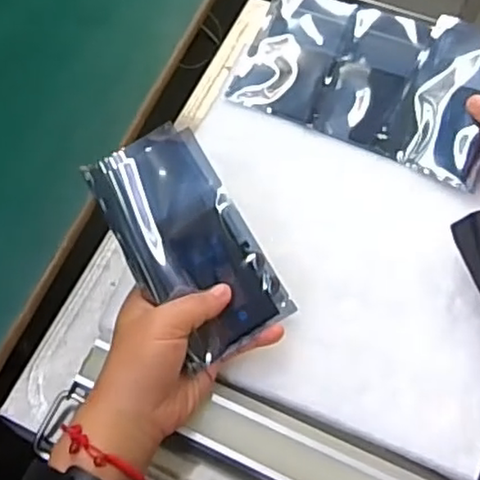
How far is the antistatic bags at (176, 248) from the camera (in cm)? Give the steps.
Edge pixels: (128, 145), (247, 344)
Actual size: about 15.8 cm
Size in pixels = sqrt((247 - 128)^2 + (344 - 145)^2) = 232 px
Focal length: about 630 px
Distance from the camera = focal length * actual size / size in pixels = 630 * 15.8 / 232 = 42.9 cm
